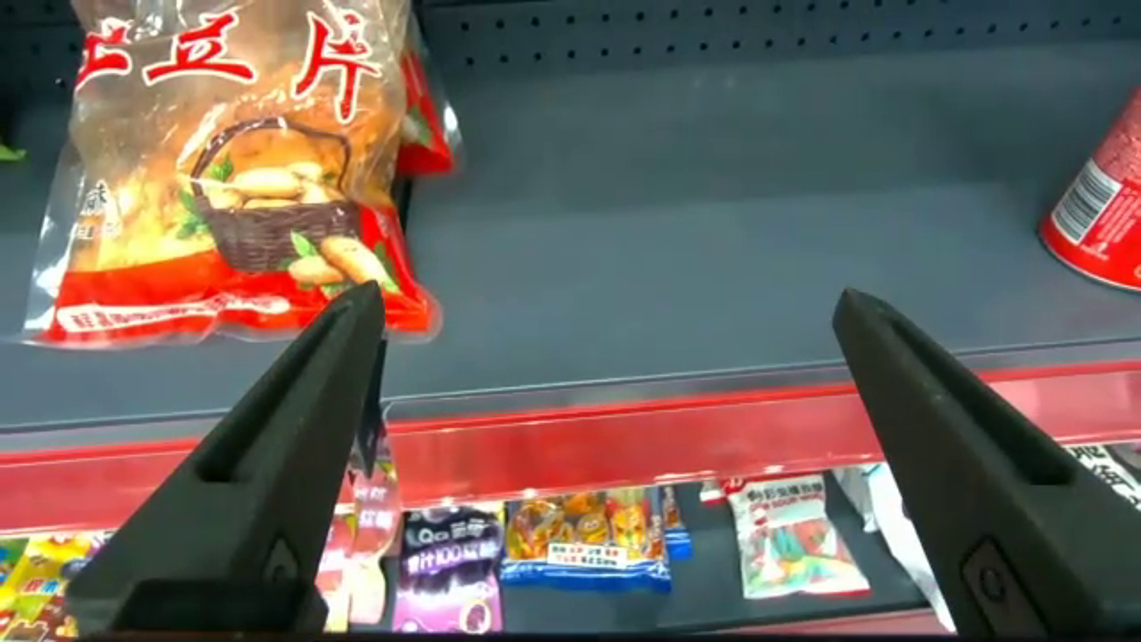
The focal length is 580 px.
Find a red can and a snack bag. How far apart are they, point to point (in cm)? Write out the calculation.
Red can: pixel (1091, 229), depth: about 26.4 cm
Snack bag: pixel (583, 537), depth: about 53.7 cm
Offset across the image: about 33.1 cm
Depth offset = 53.7 - 26.4 = 27.3 cm
Total distance = sqrt(offset across the image^2 + depth offset^2) = sqrt(33.1^2 + 27.3^2) = 42.9 cm
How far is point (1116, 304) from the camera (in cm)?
26.5
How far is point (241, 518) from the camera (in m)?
0.07
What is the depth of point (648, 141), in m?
0.36
